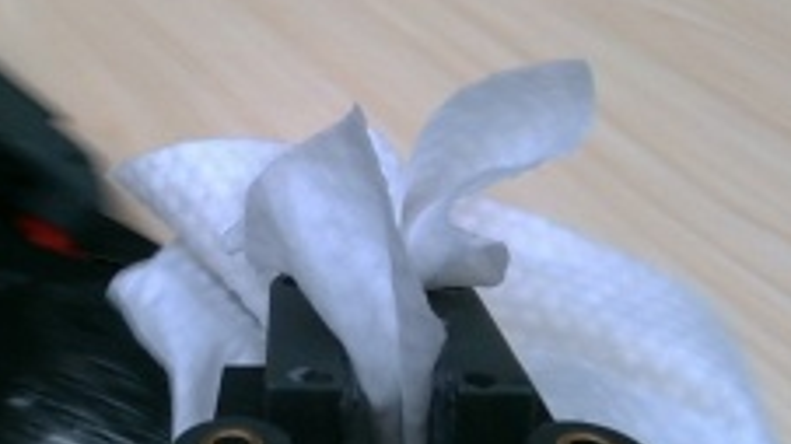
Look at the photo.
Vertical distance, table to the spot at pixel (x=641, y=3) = 0.000 metres.
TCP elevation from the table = 0.050 metres.
